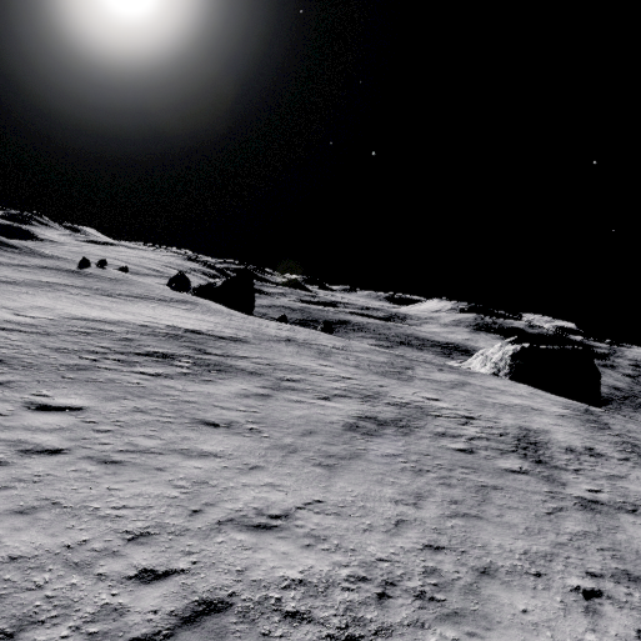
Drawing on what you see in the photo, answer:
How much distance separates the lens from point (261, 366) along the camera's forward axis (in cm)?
2398

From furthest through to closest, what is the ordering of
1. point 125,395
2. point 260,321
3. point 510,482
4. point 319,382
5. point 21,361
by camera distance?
point 260,321 → point 319,382 → point 21,361 → point 125,395 → point 510,482

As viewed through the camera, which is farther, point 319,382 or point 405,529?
point 319,382

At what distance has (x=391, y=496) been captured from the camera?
10.8m

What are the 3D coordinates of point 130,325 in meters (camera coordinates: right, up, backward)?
(-13.11, -0.54, -28.10)

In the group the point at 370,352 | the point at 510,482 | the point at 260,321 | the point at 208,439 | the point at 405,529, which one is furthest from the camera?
the point at 260,321

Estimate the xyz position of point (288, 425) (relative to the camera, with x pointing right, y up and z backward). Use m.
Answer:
(-1.22, -4.07, -14.93)

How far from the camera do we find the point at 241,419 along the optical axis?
14.6m

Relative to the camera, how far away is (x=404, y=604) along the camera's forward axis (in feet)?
21.9

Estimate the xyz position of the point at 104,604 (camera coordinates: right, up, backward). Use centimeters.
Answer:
(-312, -413, -557)

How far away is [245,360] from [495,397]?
60.2ft

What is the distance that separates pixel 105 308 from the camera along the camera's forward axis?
33216mm

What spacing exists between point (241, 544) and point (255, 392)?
432 inches

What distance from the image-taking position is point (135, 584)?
19.8 ft

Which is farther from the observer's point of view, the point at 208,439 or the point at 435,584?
the point at 208,439

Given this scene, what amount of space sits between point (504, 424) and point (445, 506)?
13123mm

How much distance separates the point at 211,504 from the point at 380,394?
1577 centimetres

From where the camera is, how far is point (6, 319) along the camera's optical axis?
22400 mm

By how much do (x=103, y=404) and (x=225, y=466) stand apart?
5555mm

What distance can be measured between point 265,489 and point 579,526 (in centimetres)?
931

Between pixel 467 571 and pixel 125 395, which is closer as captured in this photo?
pixel 467 571

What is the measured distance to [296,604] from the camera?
20.4ft

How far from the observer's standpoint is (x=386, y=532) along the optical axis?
29.1ft
